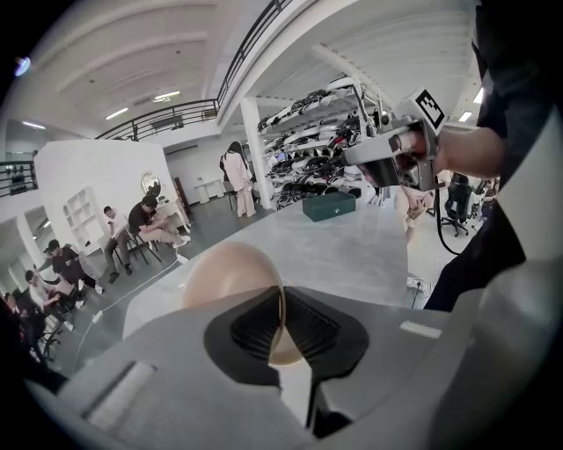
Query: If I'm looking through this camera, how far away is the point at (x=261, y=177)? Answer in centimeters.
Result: About 270.5 centimeters.
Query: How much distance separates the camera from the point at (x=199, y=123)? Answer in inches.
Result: Roughly 134.4 inches.
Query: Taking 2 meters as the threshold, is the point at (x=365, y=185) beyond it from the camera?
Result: No
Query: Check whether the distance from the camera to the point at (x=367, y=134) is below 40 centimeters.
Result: No
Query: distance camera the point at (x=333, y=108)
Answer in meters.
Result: I'd say 1.240 meters.
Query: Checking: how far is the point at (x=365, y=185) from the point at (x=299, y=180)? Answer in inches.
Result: Looks like 34.4 inches.
